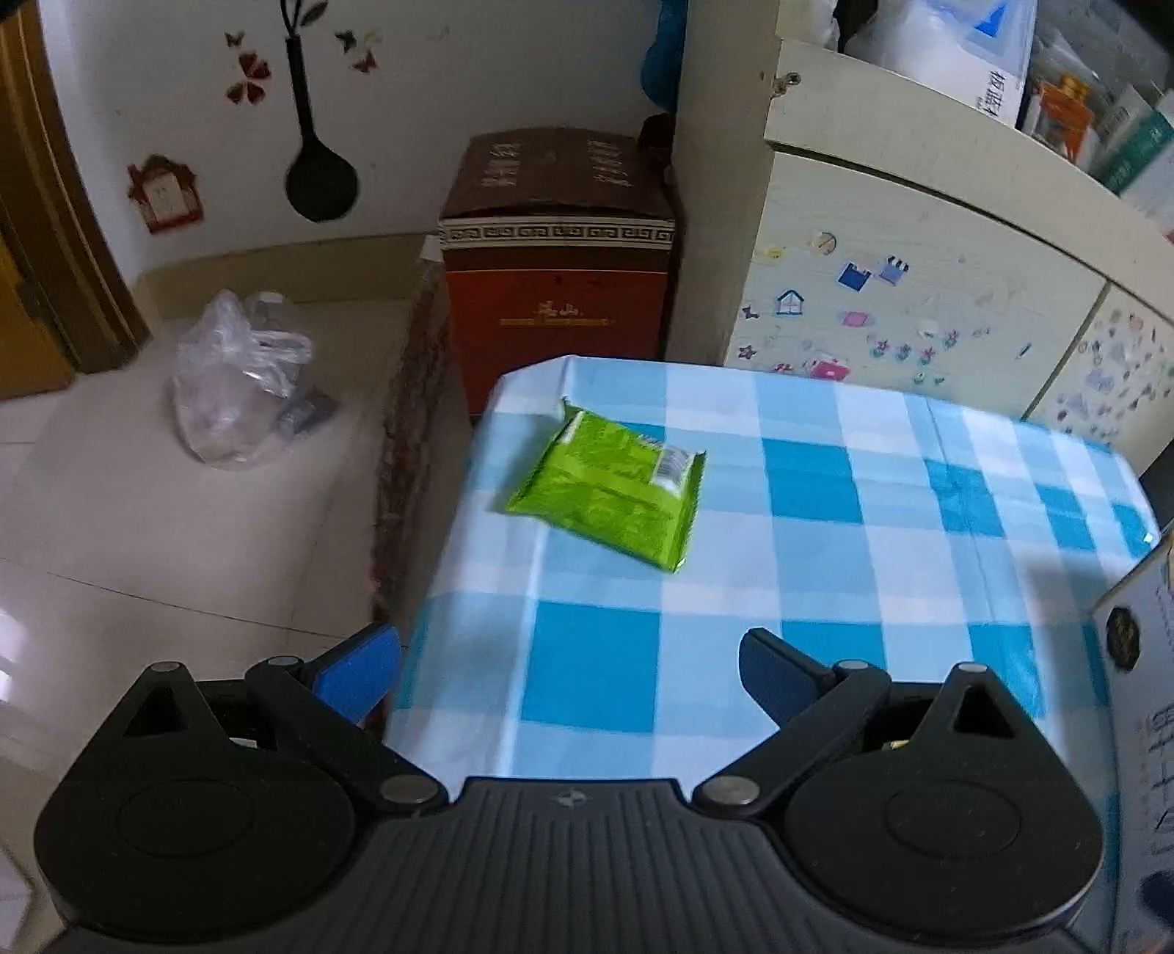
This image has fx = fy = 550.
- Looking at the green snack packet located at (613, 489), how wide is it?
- 3.0 inches.
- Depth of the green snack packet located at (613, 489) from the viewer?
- 9.9 inches.
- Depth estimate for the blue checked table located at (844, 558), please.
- 9.6 inches.
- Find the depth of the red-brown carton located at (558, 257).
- 17.5 inches.
